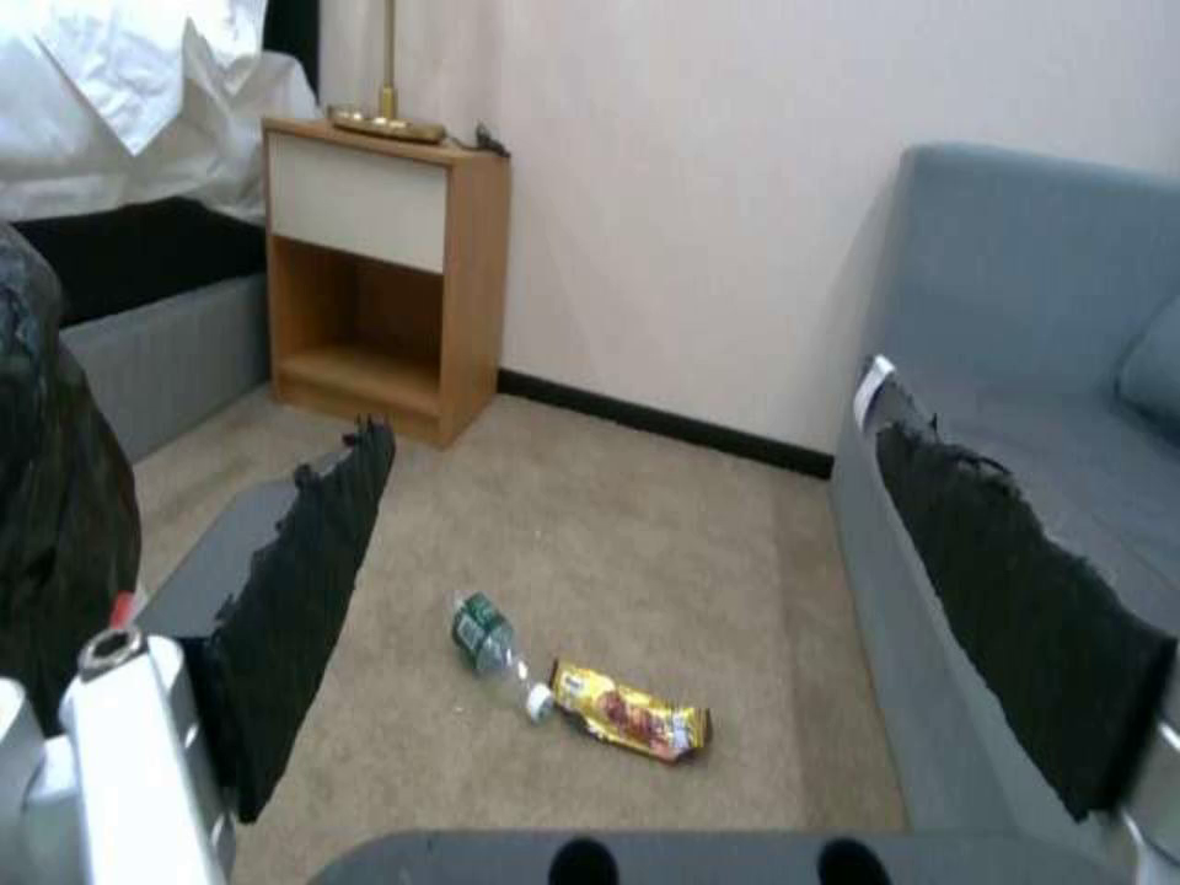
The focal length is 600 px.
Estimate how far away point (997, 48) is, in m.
1.14
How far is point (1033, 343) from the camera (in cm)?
106.5
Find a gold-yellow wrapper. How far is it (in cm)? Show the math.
Location: (625, 717)
Opposite edges: (552, 690), (707, 742)
Apparent size = sqrt((707 - 552)^2 + (742 - 690)^2) = 163 px
Real size: about 19.8 cm
Distance from the camera = focal length * real size / apparent size = 600 * 19.8 / 163 = 72.9 cm
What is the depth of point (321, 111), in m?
1.44
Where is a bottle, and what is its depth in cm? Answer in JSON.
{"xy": [481, 631], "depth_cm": 76.0}
